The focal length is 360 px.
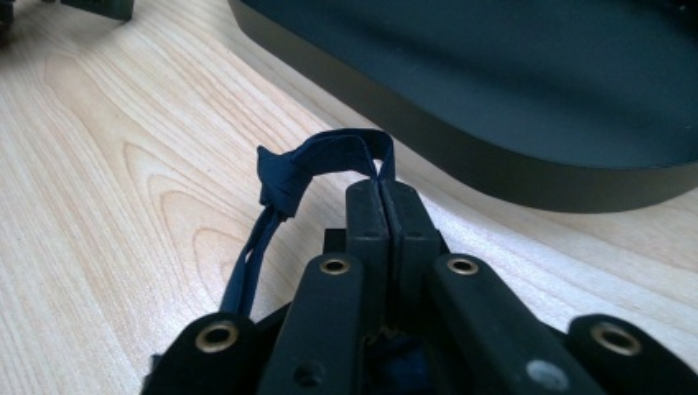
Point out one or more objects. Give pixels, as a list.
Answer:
- knotted navy strap (283, 176)

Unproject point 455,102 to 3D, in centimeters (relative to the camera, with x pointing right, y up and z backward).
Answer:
(5.0, 4.4, -16.6)

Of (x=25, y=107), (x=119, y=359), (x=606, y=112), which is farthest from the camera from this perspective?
(x=25, y=107)

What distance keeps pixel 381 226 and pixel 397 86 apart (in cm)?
11.2

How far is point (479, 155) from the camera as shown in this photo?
0.409ft

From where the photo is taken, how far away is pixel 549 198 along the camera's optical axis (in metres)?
0.13

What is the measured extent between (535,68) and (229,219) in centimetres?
15.8

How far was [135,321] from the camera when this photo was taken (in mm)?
135

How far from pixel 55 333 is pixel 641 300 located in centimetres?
20.9

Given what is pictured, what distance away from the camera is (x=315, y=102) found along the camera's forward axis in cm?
18.1

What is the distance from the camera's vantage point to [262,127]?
178 mm

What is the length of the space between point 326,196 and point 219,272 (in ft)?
0.17

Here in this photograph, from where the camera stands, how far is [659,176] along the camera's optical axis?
0.358 feet

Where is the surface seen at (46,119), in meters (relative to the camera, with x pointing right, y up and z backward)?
(-0.174, 0.045, -0.205)

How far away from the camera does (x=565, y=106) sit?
156 millimetres

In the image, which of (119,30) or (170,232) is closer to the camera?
(170,232)

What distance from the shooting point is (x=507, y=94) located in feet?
0.54

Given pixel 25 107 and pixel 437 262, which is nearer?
pixel 437 262
